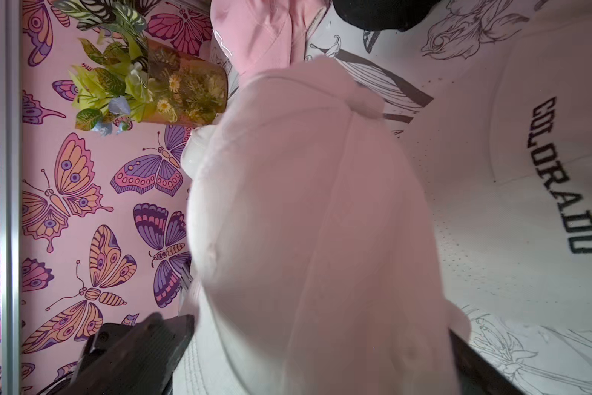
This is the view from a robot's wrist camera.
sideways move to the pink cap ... 1.3 inches to the left
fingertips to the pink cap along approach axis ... 12.5 inches
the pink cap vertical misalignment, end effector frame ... 4.8 inches up
